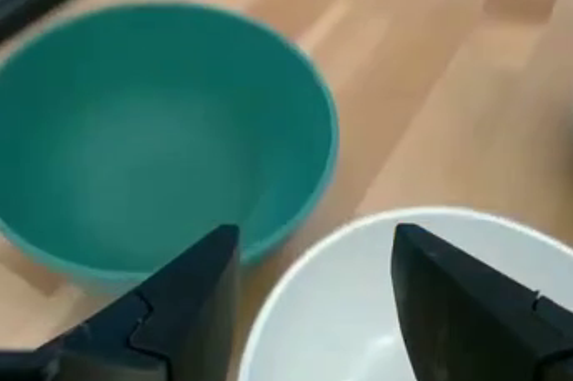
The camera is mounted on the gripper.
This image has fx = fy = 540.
[request] Tell the distance of the fingers tips to the dark teal bowl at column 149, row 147. I need it in cm. No need to be exact. Leave out the unit.
[reply] 19
